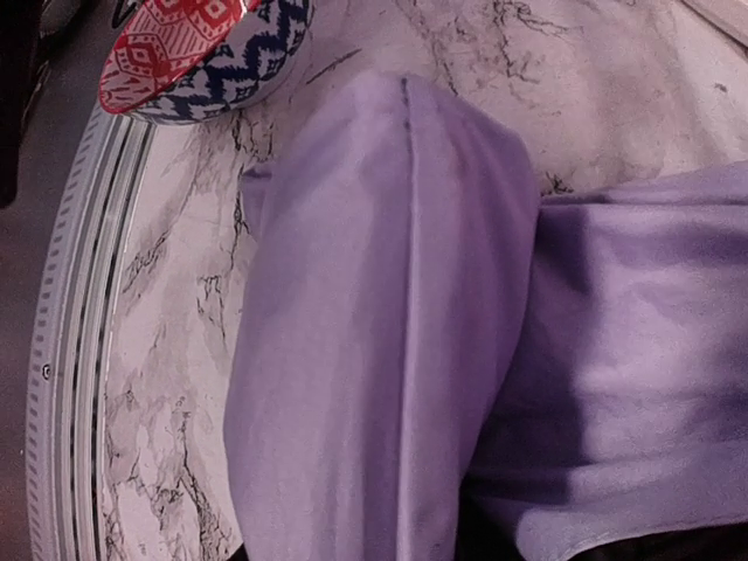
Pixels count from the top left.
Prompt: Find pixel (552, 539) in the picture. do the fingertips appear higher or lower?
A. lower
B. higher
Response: B.

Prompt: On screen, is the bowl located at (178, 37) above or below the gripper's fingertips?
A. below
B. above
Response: B.

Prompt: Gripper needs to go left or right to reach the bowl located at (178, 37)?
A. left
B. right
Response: A.

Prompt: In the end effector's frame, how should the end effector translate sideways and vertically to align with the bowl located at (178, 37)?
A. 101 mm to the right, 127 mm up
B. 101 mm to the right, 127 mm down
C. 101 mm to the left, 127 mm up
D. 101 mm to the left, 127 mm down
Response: C.

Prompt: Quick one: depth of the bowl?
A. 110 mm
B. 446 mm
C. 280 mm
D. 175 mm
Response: D.

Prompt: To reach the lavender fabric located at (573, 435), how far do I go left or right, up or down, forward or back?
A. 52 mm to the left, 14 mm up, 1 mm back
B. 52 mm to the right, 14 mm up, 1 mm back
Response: B.

